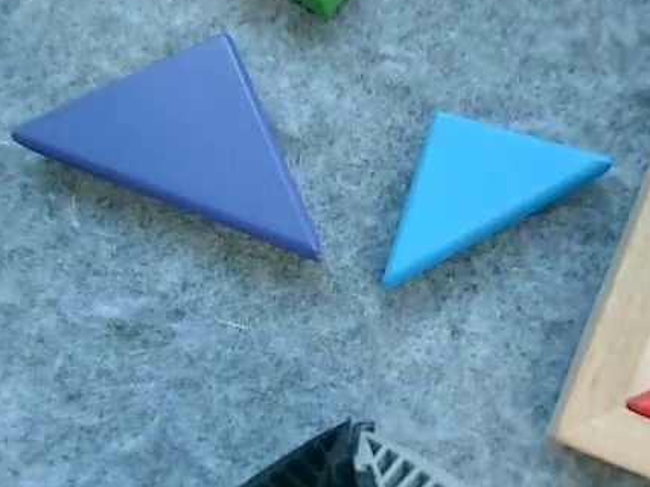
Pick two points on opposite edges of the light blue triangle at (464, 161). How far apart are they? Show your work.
Actual size: about 2.4 cm
Endpoints: (439, 113), (500, 229)
Size in the image = sqrt((500 - 439)^2 + (229 - 113)^2) = 131 px
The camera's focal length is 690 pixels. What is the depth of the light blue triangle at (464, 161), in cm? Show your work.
Depth = focal length * actual size / size in the image = 690 * 2.4 / 131 = 12.6 cm
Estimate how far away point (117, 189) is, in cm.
13.9
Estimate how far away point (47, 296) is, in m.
0.14
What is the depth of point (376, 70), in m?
0.14
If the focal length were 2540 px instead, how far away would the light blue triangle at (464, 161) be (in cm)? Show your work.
Depth = focal length * actual size / size in the image = 2540 * 2.4 / 131 = 46.5 cm
